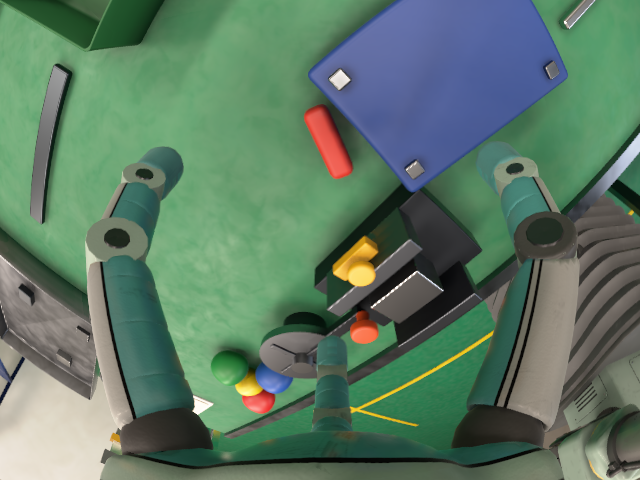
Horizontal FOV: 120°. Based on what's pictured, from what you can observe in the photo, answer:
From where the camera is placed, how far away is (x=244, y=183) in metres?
0.347

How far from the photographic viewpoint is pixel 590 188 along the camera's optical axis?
0.316 m

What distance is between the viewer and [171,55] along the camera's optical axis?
0.844 ft

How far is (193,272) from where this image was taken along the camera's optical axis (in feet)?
1.410

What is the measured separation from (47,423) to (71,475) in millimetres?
487

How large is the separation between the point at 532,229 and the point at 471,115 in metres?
0.196

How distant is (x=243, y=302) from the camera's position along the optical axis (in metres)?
0.463

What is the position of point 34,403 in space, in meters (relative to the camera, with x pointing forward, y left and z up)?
(1.527, 2.450, -1.403)

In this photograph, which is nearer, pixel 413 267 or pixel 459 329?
pixel 413 267

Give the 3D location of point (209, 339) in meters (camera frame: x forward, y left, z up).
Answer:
(0.527, 0.207, -0.186)

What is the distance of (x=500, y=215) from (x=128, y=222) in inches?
16.29

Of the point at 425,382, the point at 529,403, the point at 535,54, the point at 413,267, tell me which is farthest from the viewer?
the point at 425,382

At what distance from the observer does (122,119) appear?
0.295m

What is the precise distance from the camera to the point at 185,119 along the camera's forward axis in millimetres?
300

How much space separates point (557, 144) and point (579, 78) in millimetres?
95

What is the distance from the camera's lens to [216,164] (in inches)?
13.10

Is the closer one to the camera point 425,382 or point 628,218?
point 628,218

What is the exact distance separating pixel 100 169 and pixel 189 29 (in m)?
0.221

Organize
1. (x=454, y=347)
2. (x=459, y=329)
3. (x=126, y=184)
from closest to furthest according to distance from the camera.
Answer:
(x=126, y=184) → (x=459, y=329) → (x=454, y=347)

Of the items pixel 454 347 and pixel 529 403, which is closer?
pixel 529 403

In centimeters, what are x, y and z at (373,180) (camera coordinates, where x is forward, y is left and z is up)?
(34.2, -6.1, 6.8)

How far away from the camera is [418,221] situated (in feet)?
1.066

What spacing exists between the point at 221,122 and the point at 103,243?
0.278 metres
